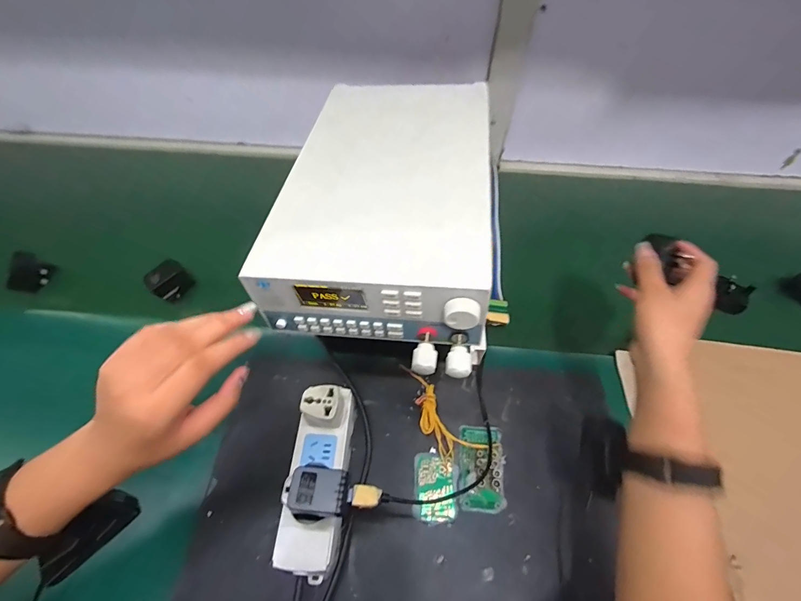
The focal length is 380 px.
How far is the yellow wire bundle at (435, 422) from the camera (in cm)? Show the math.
Edges: (401, 365), (478, 450)
Physical size ≈ 13.1 cm
Size in the image = √((478 - 401)² + (450 - 365)²) = 115 px
Distance = focal length · physical size / size in the image = 380 · 13.1 / 115 = 43.3 cm
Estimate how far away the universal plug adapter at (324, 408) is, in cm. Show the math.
Edges: (299, 406), (344, 406)
Physical size ≈ 4.7 cm
Size in the image = 344 - 299 = 45 px
Distance = focal length · physical size / size in the image = 380 · 4.7 / 45 = 39.7 cm
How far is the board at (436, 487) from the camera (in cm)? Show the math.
Edges: (434, 452), (434, 524)
Physical size ≈ 7.5 cm
Size in the image = 524 - 452 = 72 px
Distance = focal length · physical size / size in the image = 380 · 7.5 / 72 = 39.6 cm
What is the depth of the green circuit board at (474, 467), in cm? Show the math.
Edges: (482, 427), (482, 512)
Physical size ≈ 9.1 cm
Size in the image = 512 - 427 = 85 px
Distance = focal length · physical size / size in the image = 380 · 9.1 / 85 = 40.7 cm
